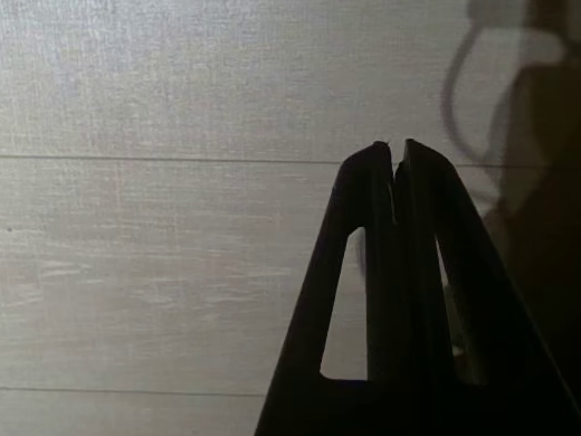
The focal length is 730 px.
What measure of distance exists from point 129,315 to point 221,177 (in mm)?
135

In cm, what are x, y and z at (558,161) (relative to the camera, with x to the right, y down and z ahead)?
(17.8, -3.8, 47.2)

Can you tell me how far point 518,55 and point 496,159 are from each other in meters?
0.070

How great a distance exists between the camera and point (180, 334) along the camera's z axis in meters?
0.553

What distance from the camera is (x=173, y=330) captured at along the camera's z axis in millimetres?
551

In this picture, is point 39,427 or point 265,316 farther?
point 39,427

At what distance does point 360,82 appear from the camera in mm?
460

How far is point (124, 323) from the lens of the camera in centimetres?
55.2

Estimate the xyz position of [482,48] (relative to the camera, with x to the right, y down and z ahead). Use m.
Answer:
(0.120, -0.106, 0.445)

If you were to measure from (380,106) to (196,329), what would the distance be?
217 mm

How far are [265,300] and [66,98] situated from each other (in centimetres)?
19.4

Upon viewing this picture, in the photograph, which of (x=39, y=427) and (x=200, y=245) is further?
(x=39, y=427)

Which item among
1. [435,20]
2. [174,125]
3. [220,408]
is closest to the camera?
[435,20]

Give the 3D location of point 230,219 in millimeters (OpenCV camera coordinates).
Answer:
(-40, 1, 508)

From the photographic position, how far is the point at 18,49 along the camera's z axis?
466 mm

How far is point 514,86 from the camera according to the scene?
45.3cm

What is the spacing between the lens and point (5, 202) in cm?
51.4

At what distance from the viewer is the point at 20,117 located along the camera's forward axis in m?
0.486

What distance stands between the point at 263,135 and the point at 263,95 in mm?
27

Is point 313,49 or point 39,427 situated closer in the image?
point 313,49

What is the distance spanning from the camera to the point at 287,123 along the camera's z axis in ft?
1.558

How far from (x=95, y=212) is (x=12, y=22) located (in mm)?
135

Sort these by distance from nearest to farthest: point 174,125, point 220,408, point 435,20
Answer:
point 435,20, point 174,125, point 220,408
